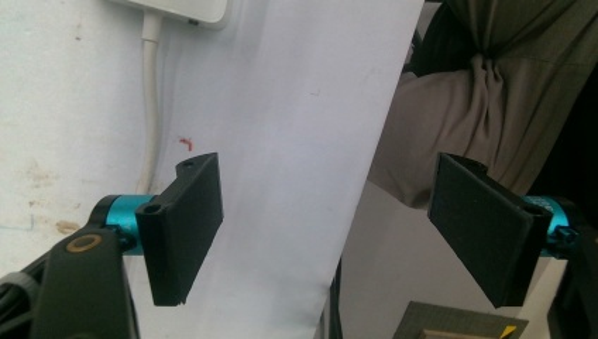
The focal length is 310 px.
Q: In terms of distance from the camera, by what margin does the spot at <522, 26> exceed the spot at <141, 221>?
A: approximately 31.9 centimeters
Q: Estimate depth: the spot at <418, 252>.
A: approximately 109.5 centimeters
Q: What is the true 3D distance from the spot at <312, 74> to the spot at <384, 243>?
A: approximately 93.8 centimeters
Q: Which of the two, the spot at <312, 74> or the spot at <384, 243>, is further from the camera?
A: the spot at <384, 243>
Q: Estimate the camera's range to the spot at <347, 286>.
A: approximately 109.2 centimeters
